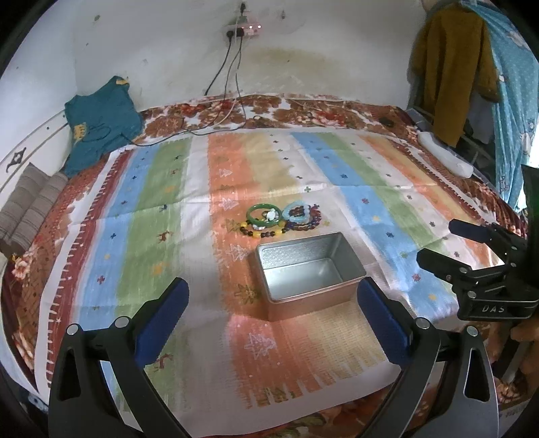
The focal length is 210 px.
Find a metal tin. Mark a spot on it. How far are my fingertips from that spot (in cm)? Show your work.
Where the fingertips would meet: at (272, 276), depth ~ 13.1 cm
Metal tin: at (307, 274), depth ~ 33.3 cm
Forward = object depth - fingertip depth = 33.3 - 13.1 = 20.2 cm
Right of the fingertips ~ 5.7 cm
Down from the fingertips ~ 5.2 cm
Distance = sqrt(forward**2 + right**2 + down**2) = sqrt(20.2**2 + 5.7**2 + 5.2**2) = 21.6 cm
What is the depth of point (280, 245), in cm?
30.1
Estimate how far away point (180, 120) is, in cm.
78.1
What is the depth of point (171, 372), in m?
0.190
